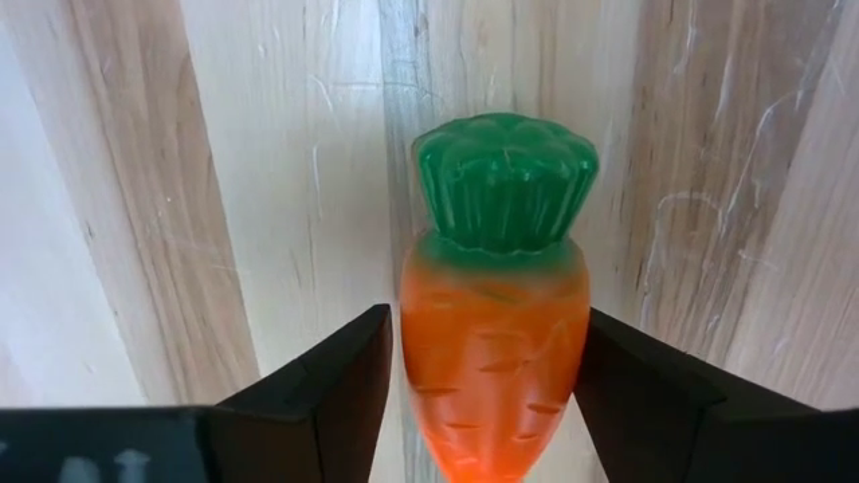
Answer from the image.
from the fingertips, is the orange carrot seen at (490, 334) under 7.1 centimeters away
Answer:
yes
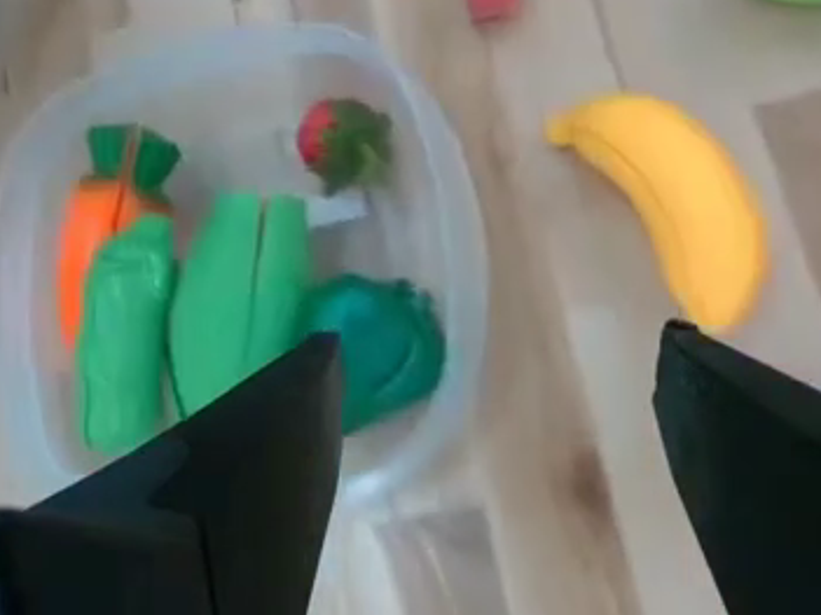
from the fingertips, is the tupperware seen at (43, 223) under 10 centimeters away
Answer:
no
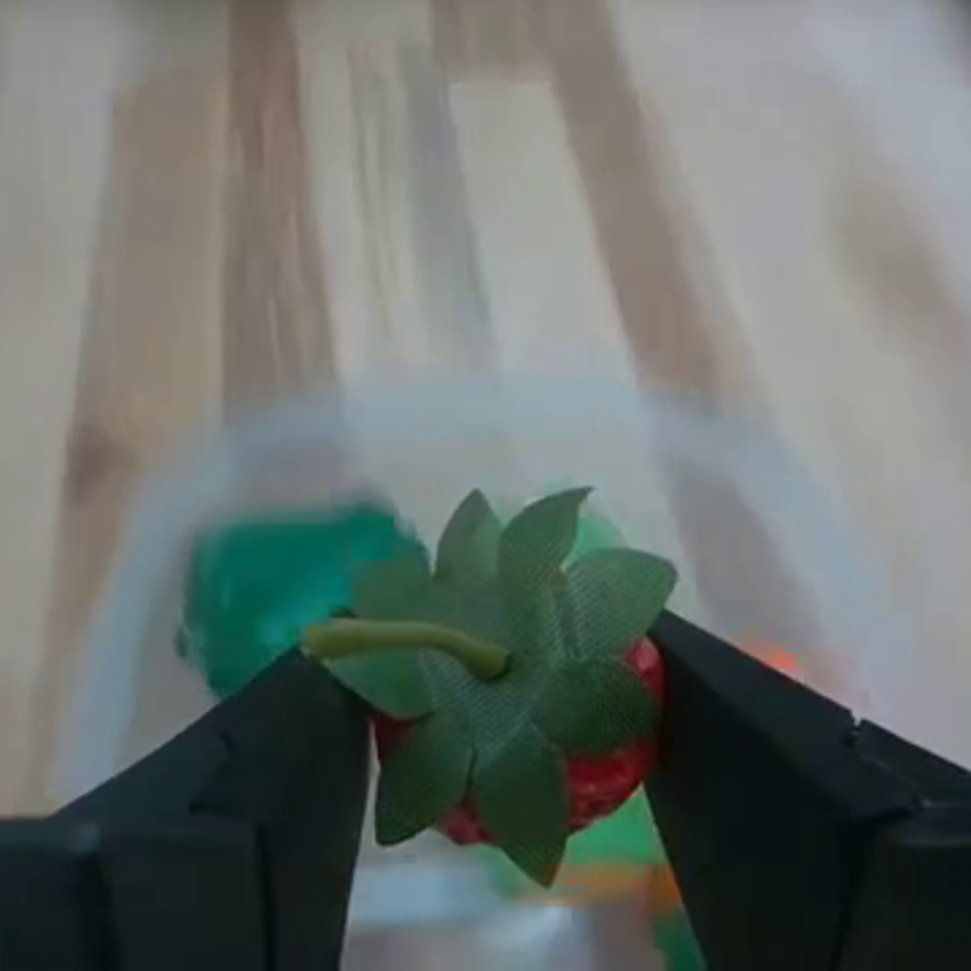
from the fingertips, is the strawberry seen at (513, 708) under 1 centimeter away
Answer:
no
